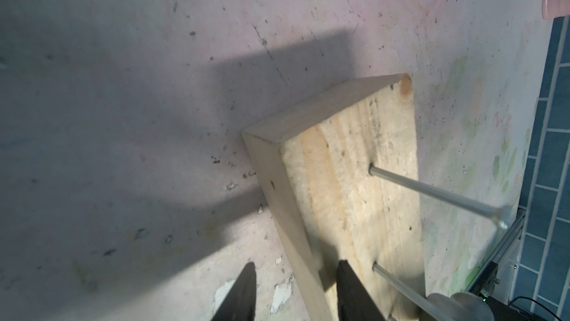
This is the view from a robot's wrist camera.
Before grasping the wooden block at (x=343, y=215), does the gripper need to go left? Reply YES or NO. NO
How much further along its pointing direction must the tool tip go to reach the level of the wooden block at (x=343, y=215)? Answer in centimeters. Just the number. 0.8
